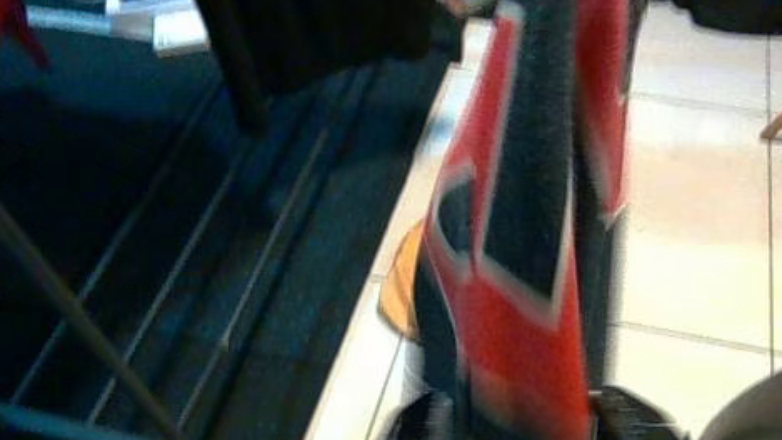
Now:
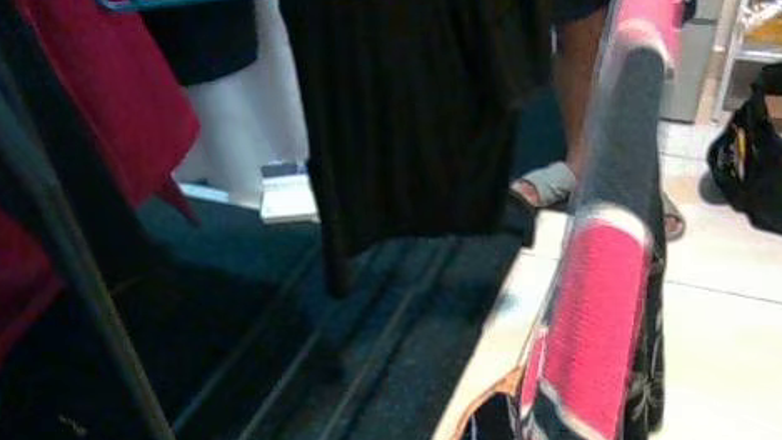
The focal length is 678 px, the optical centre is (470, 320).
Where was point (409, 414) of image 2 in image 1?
[341, 250]
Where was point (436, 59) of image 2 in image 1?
out of view
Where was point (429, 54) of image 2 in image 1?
out of view
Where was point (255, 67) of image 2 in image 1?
out of view
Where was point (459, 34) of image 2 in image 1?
out of view
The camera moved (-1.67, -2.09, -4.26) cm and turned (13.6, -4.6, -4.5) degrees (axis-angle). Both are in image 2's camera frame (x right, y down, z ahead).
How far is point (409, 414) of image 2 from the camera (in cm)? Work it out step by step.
Match in image 1: (341, 250)
Lens distortion: small
With the camera's turn undone = (341, 250) rotated by (-13.6, 4.6, 4.5) degrees = (396, 404)
Disparity in x = 396 - 409 = -13 px
Pixels from centre = 396 - 470 = -74 px
Depth = (focal length × move right - pixels from centre × move ahead) / disparity = (678 × (-1.67) - (-74) × (-4.26)) / (-13) = (-1132.26 - 315.24) / (-13) = -1447.5 / (-13) = 111.3 cm
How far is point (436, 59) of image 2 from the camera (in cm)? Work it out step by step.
Match in image 1: out of view, so can't triangulate
Estimated depth ≈ 90.4 cm
